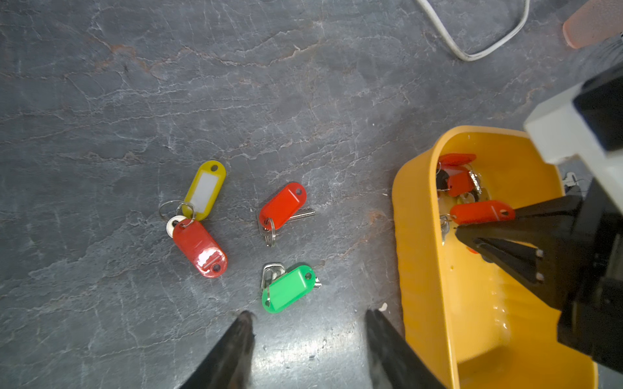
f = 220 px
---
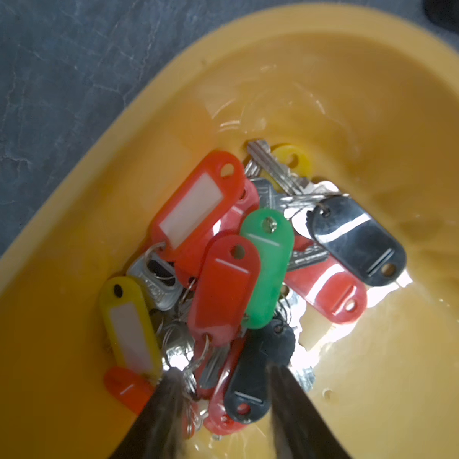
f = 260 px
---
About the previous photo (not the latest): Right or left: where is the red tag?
Left.
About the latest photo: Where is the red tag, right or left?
Right.
